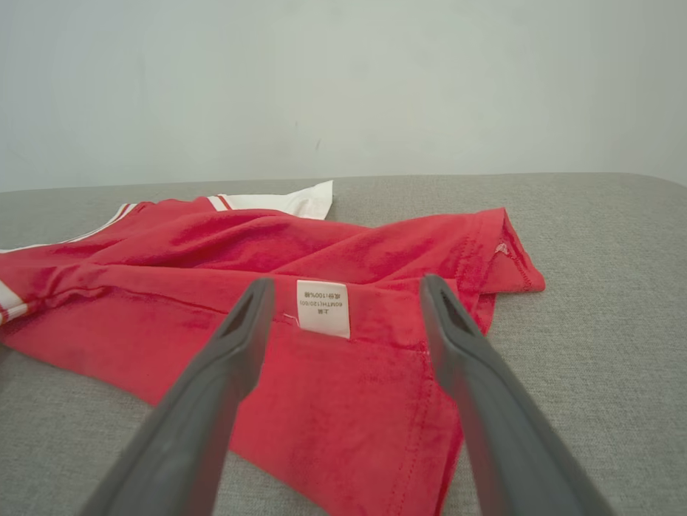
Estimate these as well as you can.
What would the coordinates of the white sewn-in label be in the camera's reference frame (x right, y down, z forward), in inches?

(-0.8, 0.4, 7.1)

